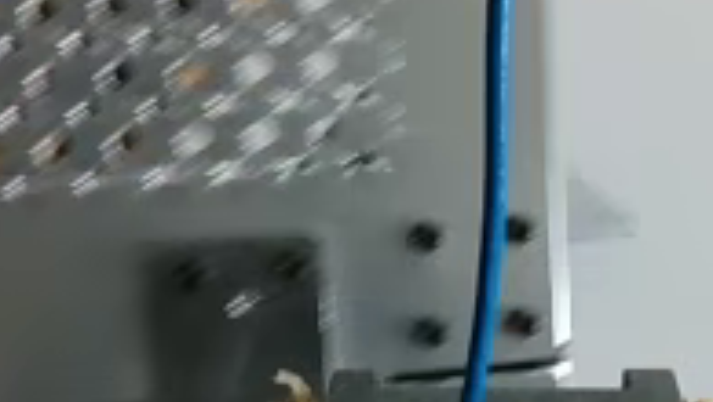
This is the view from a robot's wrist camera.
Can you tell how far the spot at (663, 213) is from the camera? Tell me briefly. The camera is 370 millimeters from the spot at (663, 213).
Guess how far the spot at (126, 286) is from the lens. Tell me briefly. Looks like 347 millimeters.
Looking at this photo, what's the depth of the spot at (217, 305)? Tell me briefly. Looks like 346 millimeters.
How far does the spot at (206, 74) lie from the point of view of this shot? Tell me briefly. Depth: 347 millimeters.
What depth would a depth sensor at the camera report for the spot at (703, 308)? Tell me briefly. The spot at (703, 308) sits about 377 millimeters away.
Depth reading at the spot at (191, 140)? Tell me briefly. It's roughly 347 millimeters from the lens.
